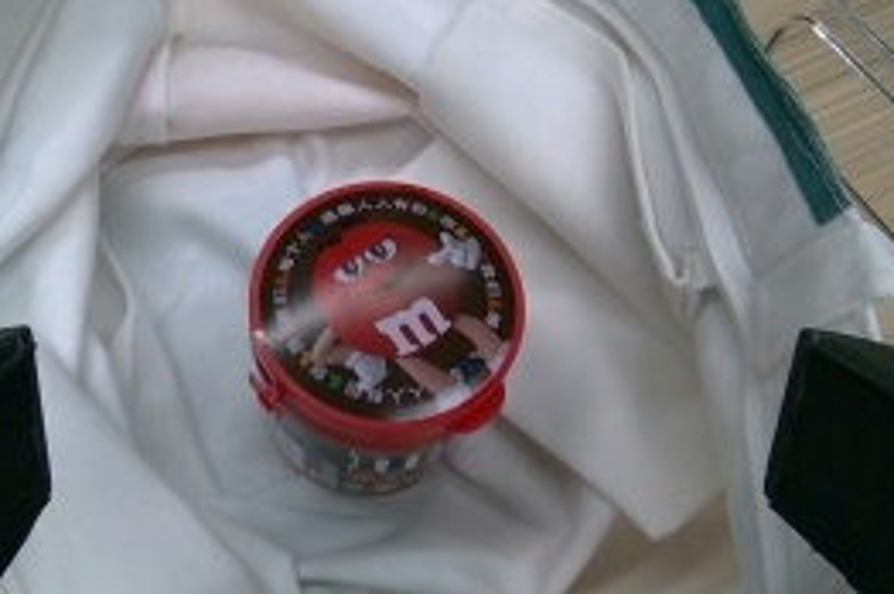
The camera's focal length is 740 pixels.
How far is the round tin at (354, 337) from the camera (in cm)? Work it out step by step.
True size: about 6.0 cm
Opposite edges: (254, 337), (520, 337)
Apparent size = 520 - 254 = 266 px
Distance = focal length * true size / apparent size = 740 * 6.0 / 266 = 16.7 cm
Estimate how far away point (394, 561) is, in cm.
18.9
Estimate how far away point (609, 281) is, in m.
0.24
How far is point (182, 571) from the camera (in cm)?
16.6
